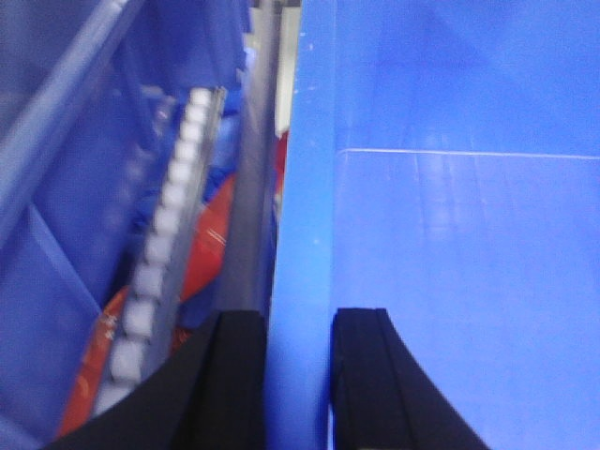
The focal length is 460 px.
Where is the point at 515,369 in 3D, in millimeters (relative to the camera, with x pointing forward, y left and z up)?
(264, -128, -93)

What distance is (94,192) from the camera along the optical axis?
1.191ft

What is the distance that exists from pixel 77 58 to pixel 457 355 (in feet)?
0.980

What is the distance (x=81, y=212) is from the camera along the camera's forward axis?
339mm

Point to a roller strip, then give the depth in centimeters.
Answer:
(164, 244), 43.6 centimeters

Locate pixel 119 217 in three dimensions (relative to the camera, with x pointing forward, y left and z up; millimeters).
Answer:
(410, 150, -10)

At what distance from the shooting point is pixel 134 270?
0.419 meters

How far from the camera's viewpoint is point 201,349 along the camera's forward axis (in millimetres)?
92

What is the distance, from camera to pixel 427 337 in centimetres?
27.0

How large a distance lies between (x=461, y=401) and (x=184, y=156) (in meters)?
0.379

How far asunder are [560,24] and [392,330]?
0.247 meters

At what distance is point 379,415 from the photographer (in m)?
0.074

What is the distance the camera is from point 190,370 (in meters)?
0.084

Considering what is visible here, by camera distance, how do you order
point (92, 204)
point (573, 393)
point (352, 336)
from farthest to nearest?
point (92, 204) > point (573, 393) > point (352, 336)

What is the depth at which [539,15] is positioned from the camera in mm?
264

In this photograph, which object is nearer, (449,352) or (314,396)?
(314,396)

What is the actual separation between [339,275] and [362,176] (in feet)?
0.266

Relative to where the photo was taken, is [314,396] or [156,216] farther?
[156,216]
